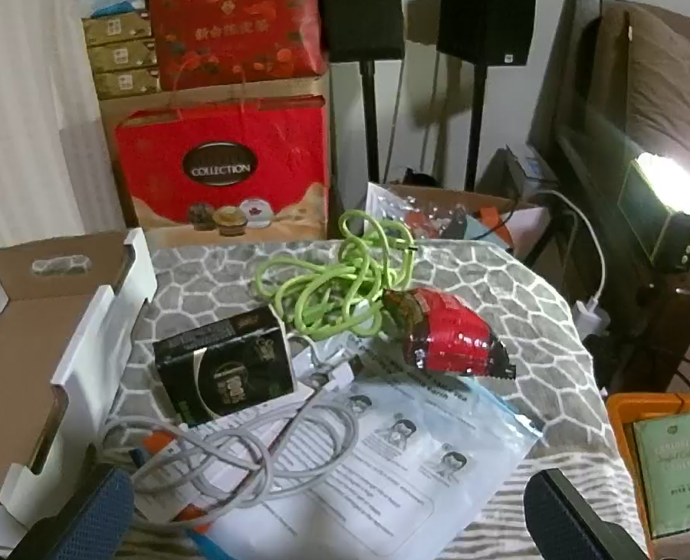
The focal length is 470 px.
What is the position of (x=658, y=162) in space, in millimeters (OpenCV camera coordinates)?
(405, -164, 499)

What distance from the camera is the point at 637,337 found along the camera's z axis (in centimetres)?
47.5

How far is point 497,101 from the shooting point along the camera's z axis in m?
1.072

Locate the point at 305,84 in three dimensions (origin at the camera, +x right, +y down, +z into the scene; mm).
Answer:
(-62, -321, 724)

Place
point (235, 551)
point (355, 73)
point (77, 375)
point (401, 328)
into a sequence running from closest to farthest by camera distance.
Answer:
point (235, 551) → point (77, 375) → point (401, 328) → point (355, 73)

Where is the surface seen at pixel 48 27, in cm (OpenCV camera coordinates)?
(-46.8, -42.5, 57.1)

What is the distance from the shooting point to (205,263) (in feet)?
1.394

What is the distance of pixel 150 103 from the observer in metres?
0.728

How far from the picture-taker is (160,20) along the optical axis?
0.660 metres

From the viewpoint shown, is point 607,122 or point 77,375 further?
point 607,122

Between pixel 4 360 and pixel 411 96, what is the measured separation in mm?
1041

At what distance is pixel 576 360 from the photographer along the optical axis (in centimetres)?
33.2

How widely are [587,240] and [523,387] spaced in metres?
0.481

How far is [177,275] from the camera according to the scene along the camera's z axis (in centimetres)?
41.0

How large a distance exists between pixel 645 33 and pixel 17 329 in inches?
43.82

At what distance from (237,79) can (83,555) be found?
2.506ft

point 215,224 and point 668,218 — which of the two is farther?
point 215,224

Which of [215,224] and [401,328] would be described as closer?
[401,328]

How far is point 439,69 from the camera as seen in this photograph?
105.6 cm

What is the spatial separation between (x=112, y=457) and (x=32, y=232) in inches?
18.40

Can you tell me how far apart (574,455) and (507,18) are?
84.4cm

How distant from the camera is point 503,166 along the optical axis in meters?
1.149

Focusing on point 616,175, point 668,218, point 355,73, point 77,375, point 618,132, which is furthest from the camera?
point 355,73
